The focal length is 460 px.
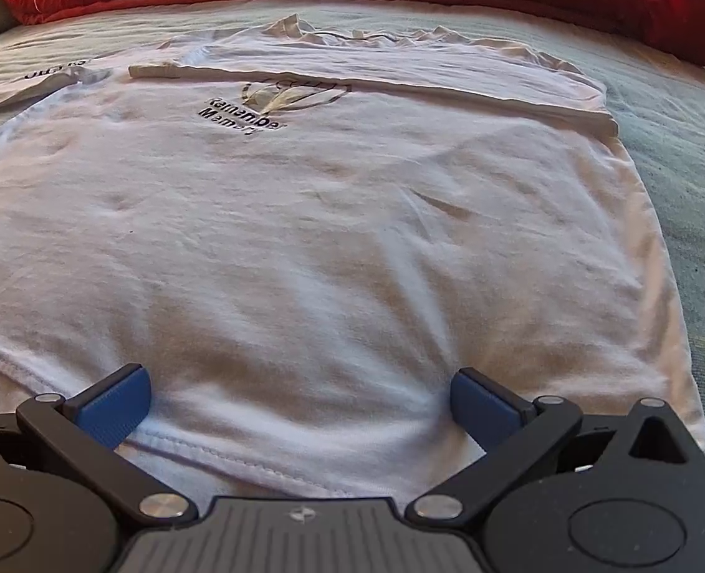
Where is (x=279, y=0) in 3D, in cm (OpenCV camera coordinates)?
(-11.3, -48.5, 67.6)

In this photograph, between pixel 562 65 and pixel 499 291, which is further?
pixel 562 65

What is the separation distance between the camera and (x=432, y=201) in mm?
211

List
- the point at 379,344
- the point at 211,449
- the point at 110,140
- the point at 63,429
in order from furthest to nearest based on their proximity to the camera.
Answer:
the point at 110,140
the point at 379,344
the point at 211,449
the point at 63,429

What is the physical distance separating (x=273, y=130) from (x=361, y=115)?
0.182 feet

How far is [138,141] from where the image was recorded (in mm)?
259

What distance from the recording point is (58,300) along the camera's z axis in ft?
0.528

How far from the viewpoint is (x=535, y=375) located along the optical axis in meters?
0.148

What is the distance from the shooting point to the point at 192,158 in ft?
0.796

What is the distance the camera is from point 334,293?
0.558 ft

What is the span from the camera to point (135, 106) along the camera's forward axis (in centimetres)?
30.1

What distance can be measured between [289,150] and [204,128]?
6.9cm

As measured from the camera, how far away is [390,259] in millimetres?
183

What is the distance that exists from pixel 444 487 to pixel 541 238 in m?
0.157

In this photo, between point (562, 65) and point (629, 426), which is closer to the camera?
point (629, 426)

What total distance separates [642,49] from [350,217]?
721 mm

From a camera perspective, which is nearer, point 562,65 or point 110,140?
point 110,140

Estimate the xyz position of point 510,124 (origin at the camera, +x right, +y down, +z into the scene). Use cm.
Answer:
(10.0, -9.9, 26.5)

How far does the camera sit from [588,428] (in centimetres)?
8.2

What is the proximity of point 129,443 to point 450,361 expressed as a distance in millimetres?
105

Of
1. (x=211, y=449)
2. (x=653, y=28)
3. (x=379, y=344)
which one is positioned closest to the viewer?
(x=211, y=449)

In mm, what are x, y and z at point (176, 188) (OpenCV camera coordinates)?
(-88, -49, 219)

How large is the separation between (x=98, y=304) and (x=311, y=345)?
0.085 m
